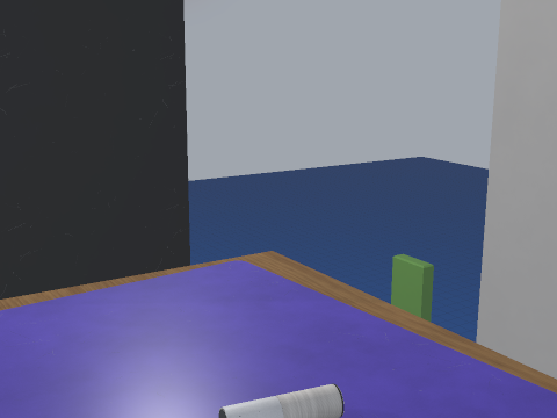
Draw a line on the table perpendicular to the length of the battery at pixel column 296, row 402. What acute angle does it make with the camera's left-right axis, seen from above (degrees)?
68°

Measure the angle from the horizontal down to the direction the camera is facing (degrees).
13°

